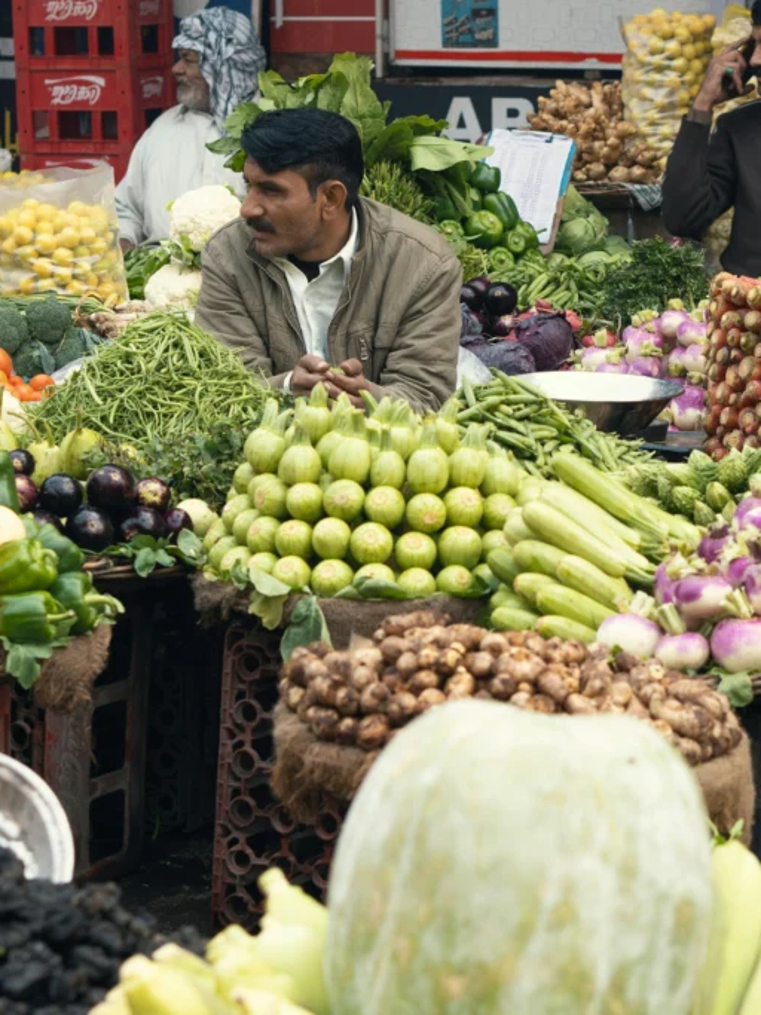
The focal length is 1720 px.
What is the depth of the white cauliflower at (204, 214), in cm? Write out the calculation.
Edges: (172, 240), (228, 188)
Physical size ≈ 30.9 cm
Size in the image = √((228 - 172)² + (240 - 188)²) = 76 px
Depth = focal length · physical size / size in the image = 1720 · 30.9 / 76 = 699.3 cm
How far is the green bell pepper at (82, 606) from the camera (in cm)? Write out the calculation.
Edges: (64, 572), (93, 629)
Physical size ≈ 13.4 cm
Size in the image = √((93 - 64)² + (629 - 572)²) = 64 px
Depth = focal length · physical size / size in the image = 1720 · 13.4 / 64 = 360.1 cm
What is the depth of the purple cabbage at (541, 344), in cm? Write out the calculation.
Edges: (515, 338), (575, 338)
Physical size ≈ 22.4 cm
Size in the image = 575 - 515 = 60 px
Depth = focal length · physical size / size in the image = 1720 · 22.4 / 60 = 642.1 cm
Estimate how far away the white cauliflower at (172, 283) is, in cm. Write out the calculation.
Edges: (144, 286), (200, 286)
Physical size ≈ 22.5 cm
Size in the image = 200 - 144 = 56 px
Depth = focal length · physical size / size in the image = 1720 · 22.5 / 56 = 691.1 cm
